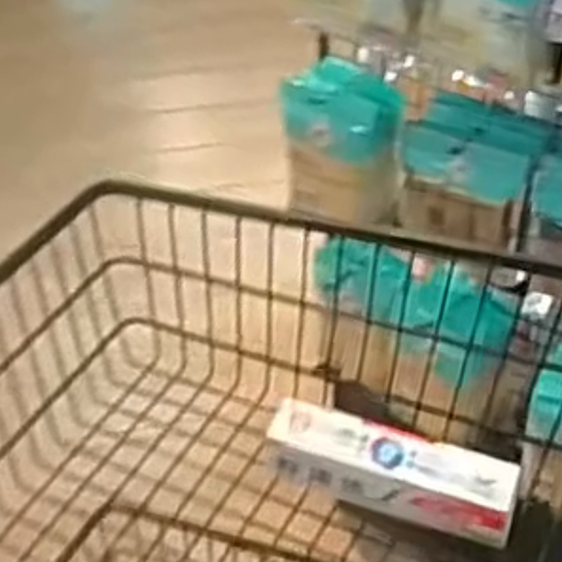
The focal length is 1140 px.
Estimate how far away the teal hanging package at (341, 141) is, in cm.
116.9
